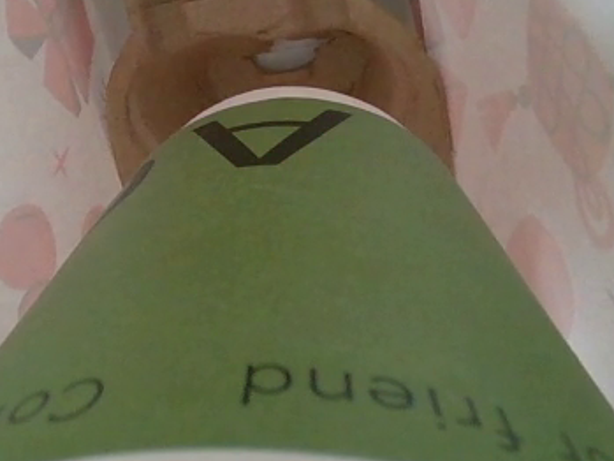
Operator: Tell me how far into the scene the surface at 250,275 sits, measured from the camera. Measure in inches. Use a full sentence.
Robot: The surface at 250,275 has a depth from the camera of 2.7 in.
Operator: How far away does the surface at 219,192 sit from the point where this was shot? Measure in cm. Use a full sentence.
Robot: In camera coordinates, the surface at 219,192 has a depth of 8.4 cm.
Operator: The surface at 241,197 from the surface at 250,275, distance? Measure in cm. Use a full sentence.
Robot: The Euclidean distance from the surface at 241,197 to the surface at 250,275 measures 1.6 cm.
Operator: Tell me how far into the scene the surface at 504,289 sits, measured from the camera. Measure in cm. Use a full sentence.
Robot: In this image, the depth of the surface at 504,289 is roughly 7.8 cm.
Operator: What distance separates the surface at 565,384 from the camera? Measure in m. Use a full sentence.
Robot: Measured from the camera, the surface at 565,384 is 0.067 m away.
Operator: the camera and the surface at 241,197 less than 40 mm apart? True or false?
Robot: False.
